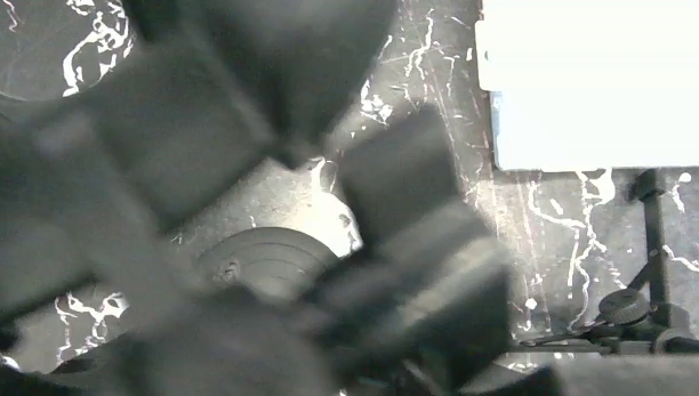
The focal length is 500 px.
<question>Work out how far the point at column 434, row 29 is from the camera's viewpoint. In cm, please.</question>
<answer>33.8 cm.</answer>
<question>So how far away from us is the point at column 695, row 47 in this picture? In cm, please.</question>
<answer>33.2 cm.</answer>
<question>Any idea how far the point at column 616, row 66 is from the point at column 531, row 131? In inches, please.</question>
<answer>2.7 in.</answer>
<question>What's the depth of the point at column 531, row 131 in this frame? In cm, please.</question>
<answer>30.8 cm.</answer>
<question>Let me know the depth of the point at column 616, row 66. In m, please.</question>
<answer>0.320 m.</answer>
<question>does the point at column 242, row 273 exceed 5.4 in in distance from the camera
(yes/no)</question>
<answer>Yes.</answer>
